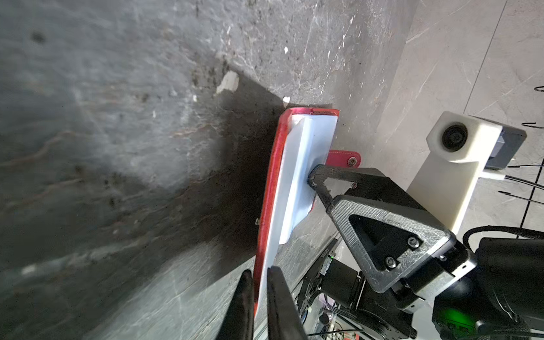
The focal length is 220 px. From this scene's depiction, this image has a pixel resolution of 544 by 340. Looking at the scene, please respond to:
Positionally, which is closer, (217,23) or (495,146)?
(217,23)

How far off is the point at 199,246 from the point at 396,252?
143 millimetres

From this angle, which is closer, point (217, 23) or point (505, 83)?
point (217, 23)

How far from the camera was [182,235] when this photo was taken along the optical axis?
9.2cm

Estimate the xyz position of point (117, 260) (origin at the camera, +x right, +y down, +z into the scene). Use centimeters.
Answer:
(-5.1, 2.7, 7.0)

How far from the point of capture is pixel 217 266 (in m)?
0.12

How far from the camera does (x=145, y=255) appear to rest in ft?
0.26

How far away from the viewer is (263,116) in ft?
0.38

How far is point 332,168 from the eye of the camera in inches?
7.46

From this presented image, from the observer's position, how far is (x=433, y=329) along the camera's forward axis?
33.2 cm

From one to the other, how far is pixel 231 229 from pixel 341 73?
165 mm

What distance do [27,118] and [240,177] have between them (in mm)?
81

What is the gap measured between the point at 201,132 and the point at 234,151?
0.02m

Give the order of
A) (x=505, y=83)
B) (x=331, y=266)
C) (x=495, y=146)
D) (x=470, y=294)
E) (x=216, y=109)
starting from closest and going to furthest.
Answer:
(x=216, y=109) < (x=495, y=146) < (x=470, y=294) < (x=331, y=266) < (x=505, y=83)

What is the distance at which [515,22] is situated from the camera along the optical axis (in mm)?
526

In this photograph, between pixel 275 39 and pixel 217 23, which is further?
pixel 275 39

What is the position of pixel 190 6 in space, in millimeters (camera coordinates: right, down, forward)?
(-25, -47, 64)

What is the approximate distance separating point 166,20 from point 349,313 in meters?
0.45

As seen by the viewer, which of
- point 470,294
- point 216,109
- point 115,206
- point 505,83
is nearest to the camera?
point 115,206

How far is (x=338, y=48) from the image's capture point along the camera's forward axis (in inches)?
6.98

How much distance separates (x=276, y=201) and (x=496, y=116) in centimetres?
72.0

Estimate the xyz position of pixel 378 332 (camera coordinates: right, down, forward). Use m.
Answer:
(0.167, 0.238, 0.362)

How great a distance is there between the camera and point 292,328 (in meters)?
0.07
